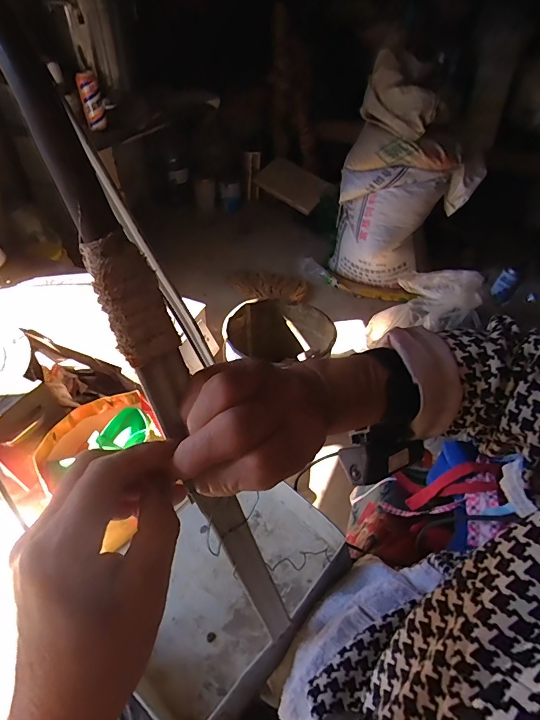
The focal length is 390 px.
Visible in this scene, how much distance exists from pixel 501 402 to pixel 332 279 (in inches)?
67.27

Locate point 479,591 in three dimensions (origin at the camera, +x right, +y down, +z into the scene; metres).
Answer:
(0.119, 0.132, 0.224)

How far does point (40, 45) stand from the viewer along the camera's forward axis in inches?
51.78

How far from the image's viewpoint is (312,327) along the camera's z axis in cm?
123.7

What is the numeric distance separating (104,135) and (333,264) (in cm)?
118.0

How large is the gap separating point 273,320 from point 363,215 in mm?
784

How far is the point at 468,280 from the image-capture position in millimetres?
1090

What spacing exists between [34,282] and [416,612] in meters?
1.320

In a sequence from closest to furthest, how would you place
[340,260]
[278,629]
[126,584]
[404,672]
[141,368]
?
[126,584], [141,368], [404,672], [278,629], [340,260]

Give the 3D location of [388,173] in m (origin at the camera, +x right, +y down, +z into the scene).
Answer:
(0.482, -0.760, 1.598)

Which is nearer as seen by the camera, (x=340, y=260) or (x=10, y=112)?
(x=10, y=112)

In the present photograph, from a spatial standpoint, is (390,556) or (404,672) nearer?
(404,672)

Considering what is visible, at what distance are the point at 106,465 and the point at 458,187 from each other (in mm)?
1936

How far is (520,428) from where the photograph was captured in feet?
0.912

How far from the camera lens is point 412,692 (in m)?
0.221

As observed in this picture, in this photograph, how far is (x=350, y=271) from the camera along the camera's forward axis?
195.8 centimetres

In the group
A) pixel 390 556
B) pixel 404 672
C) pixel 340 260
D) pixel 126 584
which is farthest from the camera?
pixel 340 260

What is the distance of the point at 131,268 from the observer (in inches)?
6.86

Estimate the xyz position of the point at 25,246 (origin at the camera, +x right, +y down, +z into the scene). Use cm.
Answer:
(-94.8, -43.8, 152.2)

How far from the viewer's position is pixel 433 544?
62.1cm

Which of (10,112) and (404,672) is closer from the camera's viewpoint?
(404,672)

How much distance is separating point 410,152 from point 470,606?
1.712 metres

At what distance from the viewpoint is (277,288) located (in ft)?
5.938
